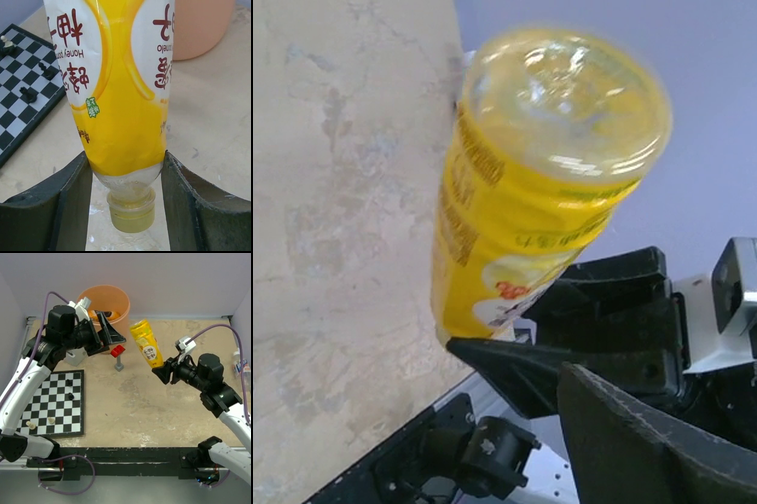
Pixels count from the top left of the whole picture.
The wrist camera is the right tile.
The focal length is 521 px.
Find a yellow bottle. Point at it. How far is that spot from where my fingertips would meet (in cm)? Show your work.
Where the fingertips would meet: at (403, 370), depth ≈ 14.8 cm
Yellow bottle: at (539, 196), depth ≈ 15.9 cm
Forward = object depth - fingertip depth = 15.9 - 14.8 = 1.1 cm
Right of the fingertips ≈ 4.1 cm
Down from the fingertips ≈ -5.1 cm
Distance = √(forward² + right² + down²) = √(1.1² + 4.1² + (-5.1)²) = 6.6 cm
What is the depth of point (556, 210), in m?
0.161
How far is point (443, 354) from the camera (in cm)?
73.0
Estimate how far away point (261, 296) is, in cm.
50.9
